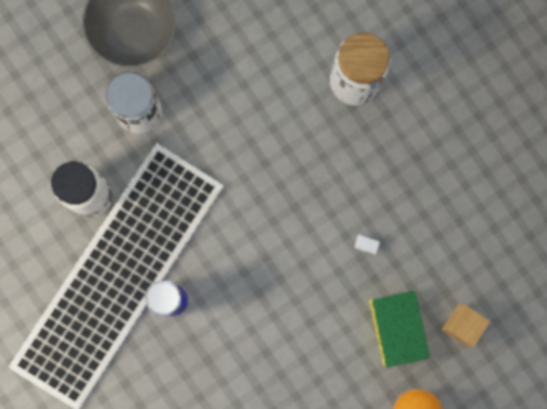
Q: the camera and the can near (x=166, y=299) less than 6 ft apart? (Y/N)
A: Y
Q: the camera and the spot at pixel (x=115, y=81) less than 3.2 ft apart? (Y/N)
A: N
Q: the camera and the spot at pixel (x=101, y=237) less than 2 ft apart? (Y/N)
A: N
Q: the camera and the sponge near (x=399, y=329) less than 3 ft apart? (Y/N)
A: N
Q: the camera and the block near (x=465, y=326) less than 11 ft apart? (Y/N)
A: Y
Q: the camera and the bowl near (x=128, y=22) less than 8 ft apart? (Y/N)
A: Y
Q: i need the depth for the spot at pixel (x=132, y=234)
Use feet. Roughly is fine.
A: 5 ft
